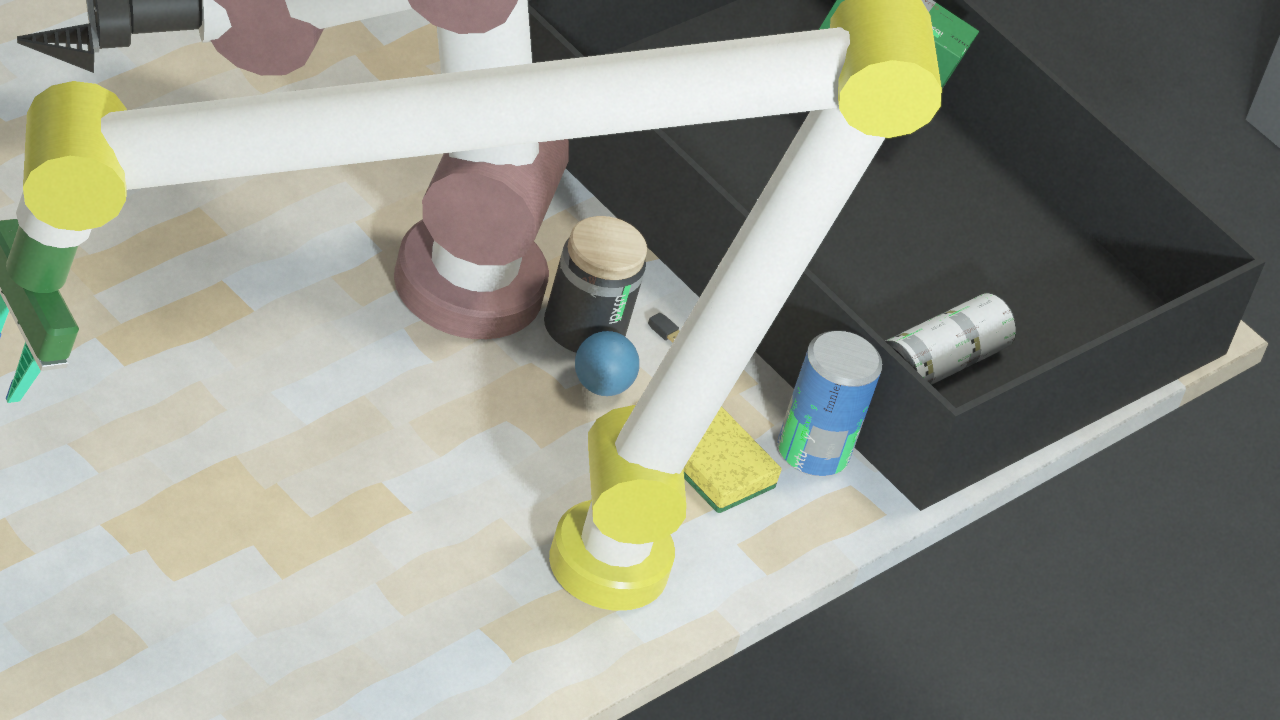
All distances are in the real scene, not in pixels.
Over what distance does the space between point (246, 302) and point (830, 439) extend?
524mm

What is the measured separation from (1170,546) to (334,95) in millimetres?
1733

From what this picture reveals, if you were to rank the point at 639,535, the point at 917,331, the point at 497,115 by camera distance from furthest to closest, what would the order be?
the point at 917,331
the point at 639,535
the point at 497,115

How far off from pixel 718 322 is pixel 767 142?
2.249ft

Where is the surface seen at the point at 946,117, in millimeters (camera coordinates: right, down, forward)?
(293, -231, 4439)

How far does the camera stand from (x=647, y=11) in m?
4.40

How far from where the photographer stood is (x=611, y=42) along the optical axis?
14.408 ft

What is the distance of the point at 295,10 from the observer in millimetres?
4031

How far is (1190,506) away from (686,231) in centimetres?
109.3

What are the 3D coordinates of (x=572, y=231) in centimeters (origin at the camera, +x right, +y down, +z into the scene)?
(-5.9, -11.2, 405.5)

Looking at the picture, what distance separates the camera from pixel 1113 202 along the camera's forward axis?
4.32 meters

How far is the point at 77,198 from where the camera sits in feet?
11.61

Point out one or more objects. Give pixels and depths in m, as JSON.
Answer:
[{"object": "can", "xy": [957, 337], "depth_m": 4.148}, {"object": "plug", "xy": [664, 327], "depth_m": 4.140}]

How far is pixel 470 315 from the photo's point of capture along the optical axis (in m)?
4.07

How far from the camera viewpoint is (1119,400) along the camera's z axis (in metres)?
4.19

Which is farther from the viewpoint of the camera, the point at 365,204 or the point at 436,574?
the point at 365,204

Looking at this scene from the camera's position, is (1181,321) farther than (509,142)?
Yes

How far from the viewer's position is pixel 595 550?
12.735ft
